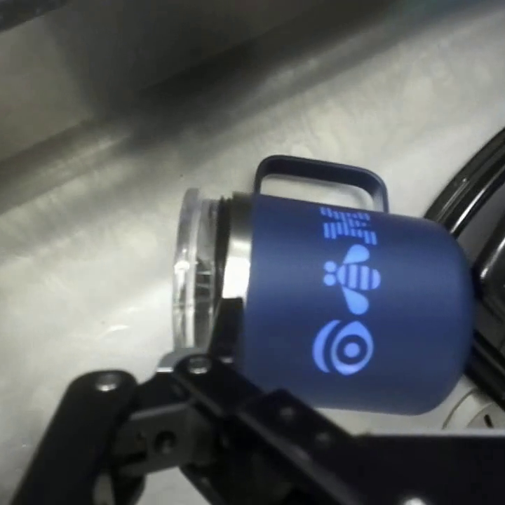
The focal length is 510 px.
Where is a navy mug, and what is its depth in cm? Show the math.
Position in the image: (323, 297)
Edges: (175, 263), (472, 306)
Size in the image = sqrt((472 - 175)^2 + (306 - 263)^2) = 300 px
Real size ≈ 11.9 cm
Distance from the camera = focal length * real size / size in the image = 510 * 11.9 / 300 = 20.2 cm
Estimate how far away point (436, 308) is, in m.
0.197
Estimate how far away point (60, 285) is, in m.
0.253
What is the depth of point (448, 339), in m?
0.198
